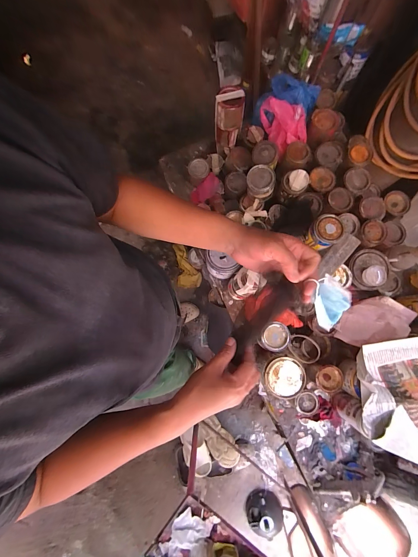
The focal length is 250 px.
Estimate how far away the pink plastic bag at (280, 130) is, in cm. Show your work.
Opposite edges: (279, 99), (279, 158)
Physical size ≈ 16.8 cm
Size in pixels = 158 - 99 = 59 px
Distance = focal length × physical size / size in pixels = 250 × 16.8 / 59 = 71.2 cm
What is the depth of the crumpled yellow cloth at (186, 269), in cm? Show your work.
Opposite edges: (182, 245), (187, 288)
Physical size ≈ 26.1 cm
Size in pixels = √((187 - 182)² + (288 - 245)²) = 43 px
Distance = focal length × physical size / size in pixels = 250 × 26.1 / 43 = 151.7 cm
